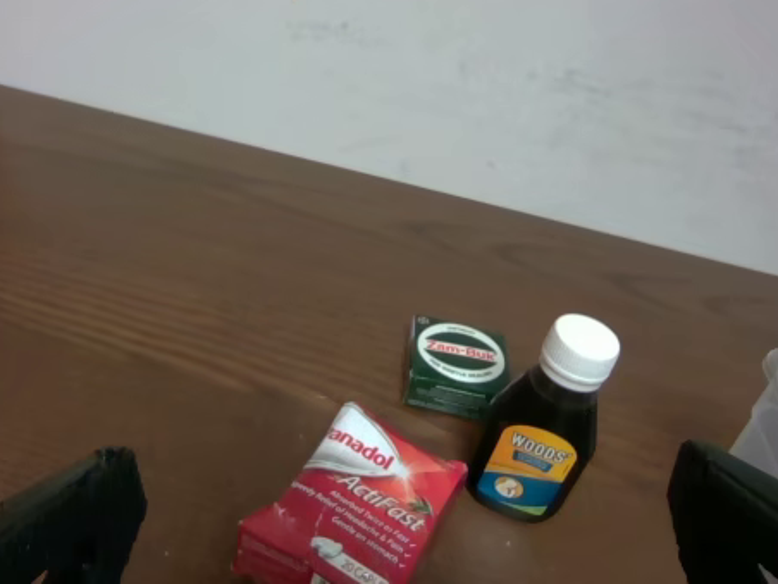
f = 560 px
> Which way is the white cap located at x=579, y=359 from the fingertips, left or right, and how far?
7.7 centimetres right
> What advance is still needed to bring the fingertips level with the white cap located at x=579, y=359?
12.1 centimetres
> How much left-right adjustment before the fingers are lined up with the small green box located at x=460, y=371?
4.1 centimetres right
> How deep is the small green box located at x=460, y=371 relative to the fingertips, in the gripper's pointing direction?
20.5 centimetres
